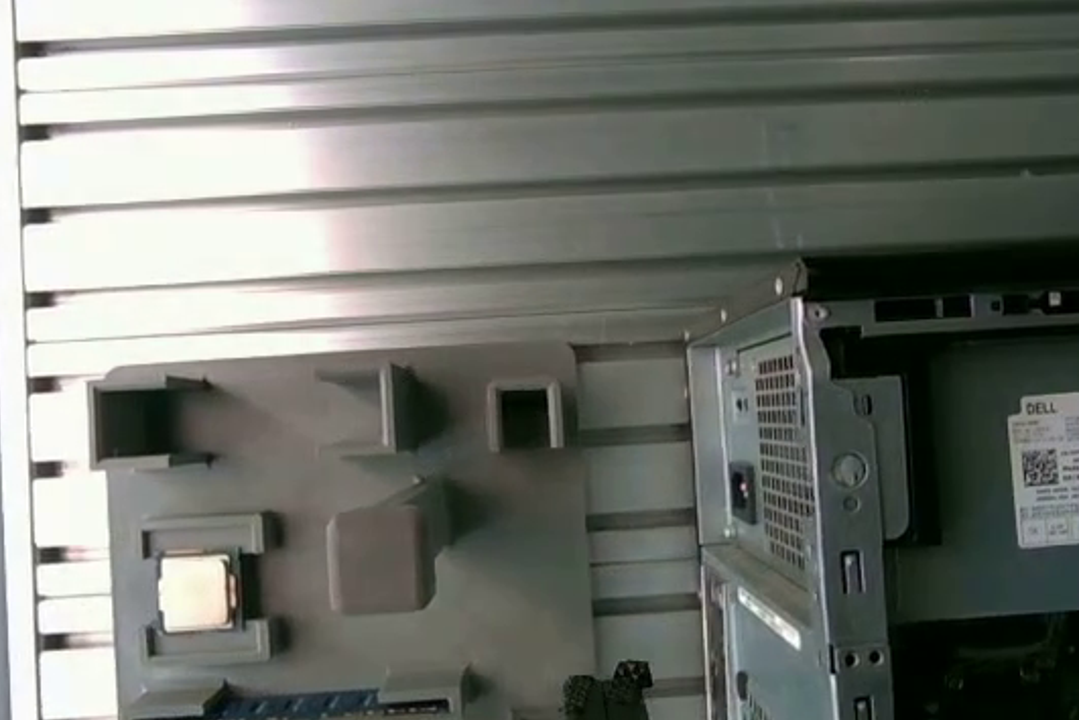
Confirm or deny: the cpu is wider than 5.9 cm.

No.

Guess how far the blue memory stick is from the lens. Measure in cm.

Roughly 35.4 cm.

